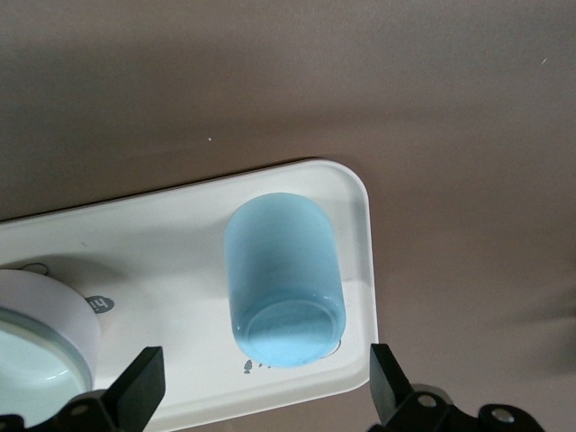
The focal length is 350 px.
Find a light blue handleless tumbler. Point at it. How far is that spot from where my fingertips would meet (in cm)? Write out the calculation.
Where the fingertips would meet: pixel (268, 351), depth ~ 16.4 cm
Light blue handleless tumbler: pixel (284, 285), depth ~ 16.0 cm
Forward = object depth - fingertip depth = 16.0 - 16.4 = -0.4 cm
Right of the fingertips ~ 0.8 cm
Down from the fingertips ~ -3.2 cm
Distance = sqrt(forward**2 + right**2 + down**2) = sqrt((-0.4)**2 + 0.8**2 + (-3.2)**2) = 3.3 cm
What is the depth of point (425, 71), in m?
0.203
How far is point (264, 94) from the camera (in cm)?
19.9
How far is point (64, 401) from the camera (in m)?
0.247
